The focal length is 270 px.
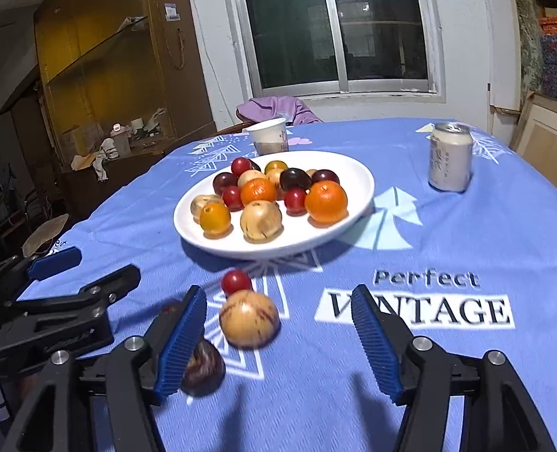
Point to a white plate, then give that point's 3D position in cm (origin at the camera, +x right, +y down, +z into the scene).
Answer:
(349, 179), at (9.6, -6.3, 36.1)

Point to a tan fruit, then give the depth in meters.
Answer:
[249,319], 0.183 meters

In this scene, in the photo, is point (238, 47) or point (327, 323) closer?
point (327, 323)

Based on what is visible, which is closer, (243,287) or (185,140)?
(243,287)

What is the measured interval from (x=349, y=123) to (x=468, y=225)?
0.514 metres

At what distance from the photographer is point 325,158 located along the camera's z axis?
41.1 cm

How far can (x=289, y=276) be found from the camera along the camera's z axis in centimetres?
25.5

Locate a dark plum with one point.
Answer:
[202,367]

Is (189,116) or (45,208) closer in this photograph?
(189,116)

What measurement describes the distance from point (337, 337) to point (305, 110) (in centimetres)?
118.6

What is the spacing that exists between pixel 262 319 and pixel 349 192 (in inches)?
8.72

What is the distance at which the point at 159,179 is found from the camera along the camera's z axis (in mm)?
572

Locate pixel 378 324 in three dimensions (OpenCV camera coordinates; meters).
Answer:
(0.034, 0.034, 0.086)

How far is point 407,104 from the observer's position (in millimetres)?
1288

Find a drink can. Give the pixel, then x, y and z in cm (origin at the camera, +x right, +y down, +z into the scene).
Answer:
(450, 156), at (22.6, -9.0, 30.1)

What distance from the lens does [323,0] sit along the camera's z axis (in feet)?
3.817

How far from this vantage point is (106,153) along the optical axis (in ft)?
4.309

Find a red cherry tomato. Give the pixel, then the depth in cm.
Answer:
(236,281), 23.1 cm

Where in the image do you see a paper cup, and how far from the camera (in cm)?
(268,135), 45.2 cm

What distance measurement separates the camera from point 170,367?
0.233 ft

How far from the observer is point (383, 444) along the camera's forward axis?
11.2cm

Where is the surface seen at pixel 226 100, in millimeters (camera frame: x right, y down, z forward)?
(-320, -769, 1529)

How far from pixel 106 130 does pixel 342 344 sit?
2.121m
